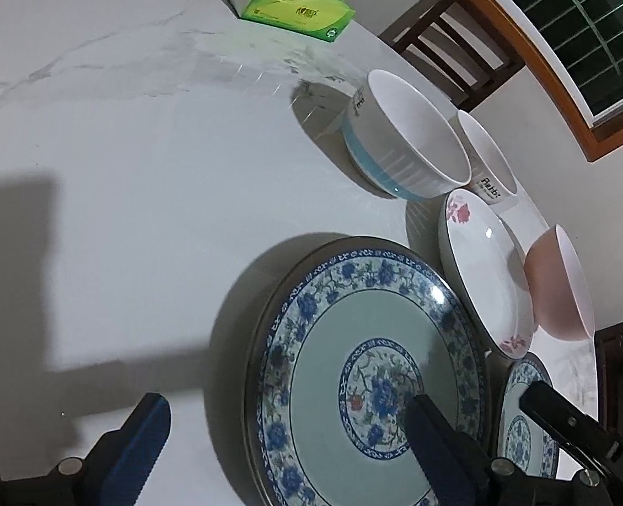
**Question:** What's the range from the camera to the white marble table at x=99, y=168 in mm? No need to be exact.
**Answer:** Approx. 151 mm

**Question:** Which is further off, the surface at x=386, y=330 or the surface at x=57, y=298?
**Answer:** The surface at x=386, y=330

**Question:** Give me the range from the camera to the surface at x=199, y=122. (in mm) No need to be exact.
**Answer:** Approx. 202 mm

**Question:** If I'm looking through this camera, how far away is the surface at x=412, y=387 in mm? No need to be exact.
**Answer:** Approx. 197 mm

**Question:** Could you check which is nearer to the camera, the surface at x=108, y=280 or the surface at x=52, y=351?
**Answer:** The surface at x=52, y=351

